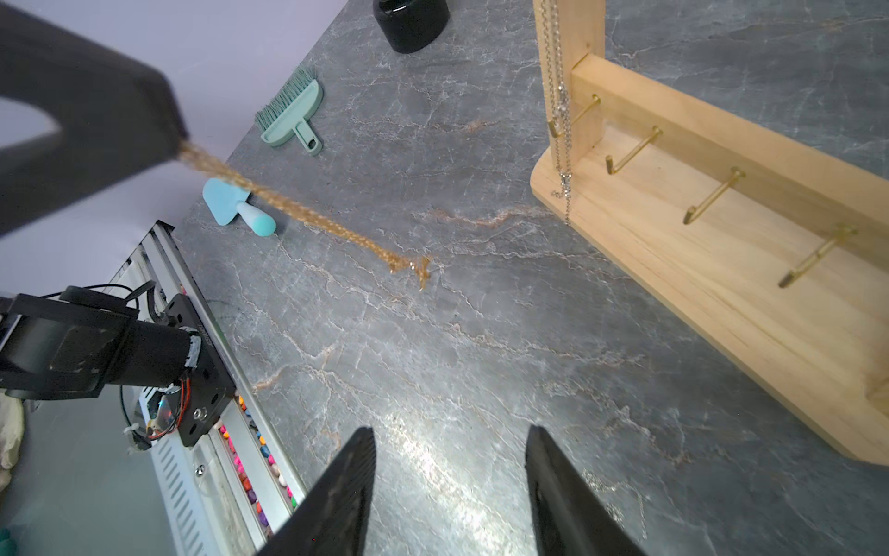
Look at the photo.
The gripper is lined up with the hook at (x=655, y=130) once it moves 4.1 inches right and 3.0 inches up.
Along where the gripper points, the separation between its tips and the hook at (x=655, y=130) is 4.3 inches.
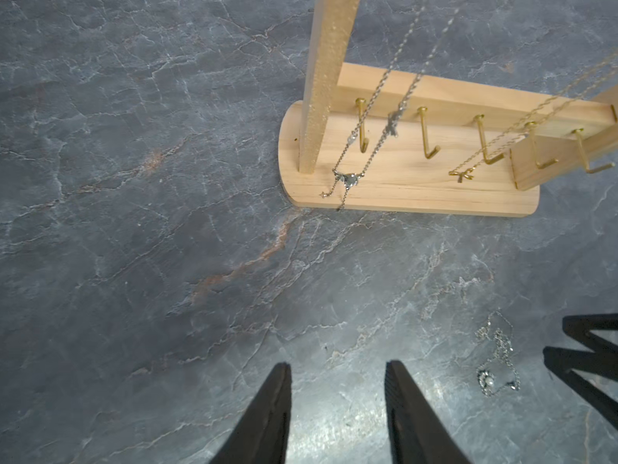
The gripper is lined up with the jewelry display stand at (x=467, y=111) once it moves 3.4 inches right and 3.0 inches up.
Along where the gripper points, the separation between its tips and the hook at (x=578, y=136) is 5.2 inches.
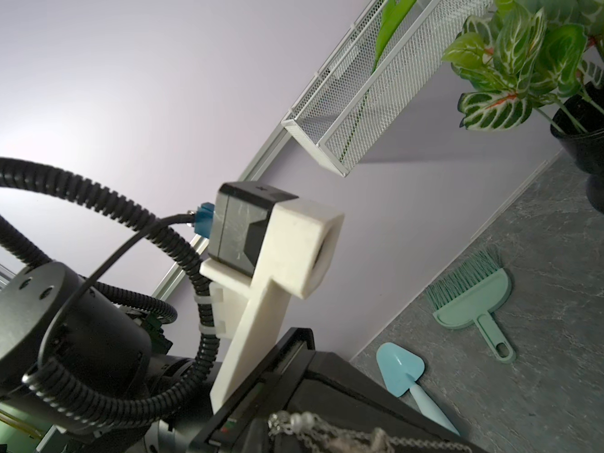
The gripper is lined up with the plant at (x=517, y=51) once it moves 8.5 inches right and 4.9 inches up.
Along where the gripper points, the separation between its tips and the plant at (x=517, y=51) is 9.9 inches.
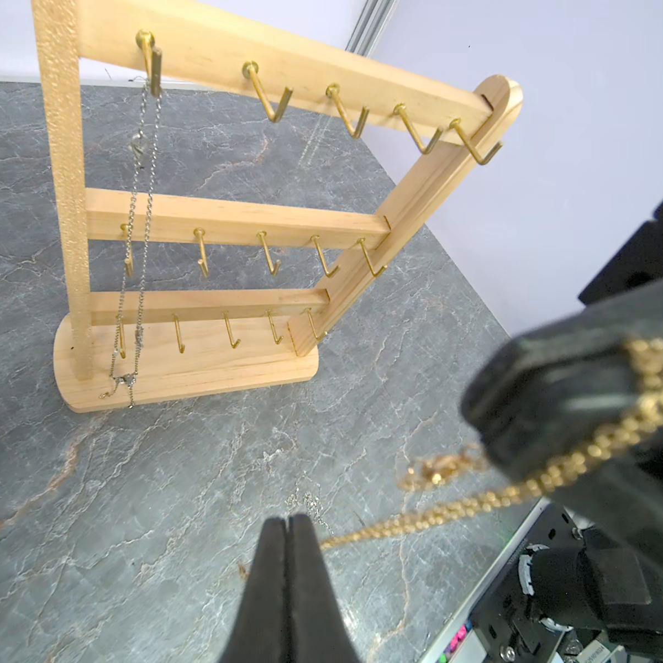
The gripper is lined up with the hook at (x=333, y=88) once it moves 1.0 inches right and 4.0 inches up.
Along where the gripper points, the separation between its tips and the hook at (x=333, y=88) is 5.2 inches.
